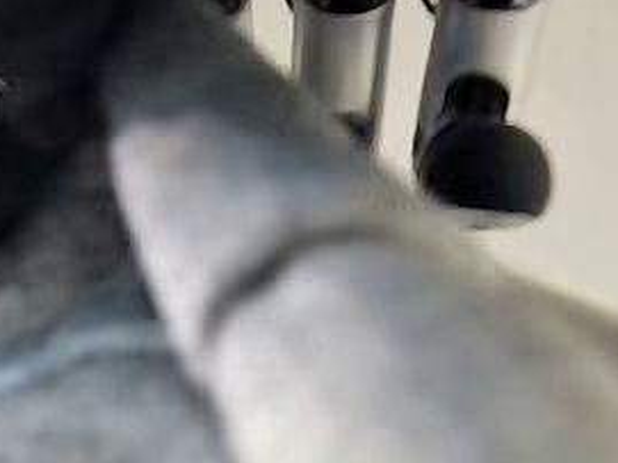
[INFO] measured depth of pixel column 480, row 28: 0.12 metres
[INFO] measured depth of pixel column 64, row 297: 0.08 metres
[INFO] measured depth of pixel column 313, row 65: 0.14 metres
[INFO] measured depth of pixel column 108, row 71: 0.08 metres
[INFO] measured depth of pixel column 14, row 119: 0.08 metres
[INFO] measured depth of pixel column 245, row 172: 0.07 metres
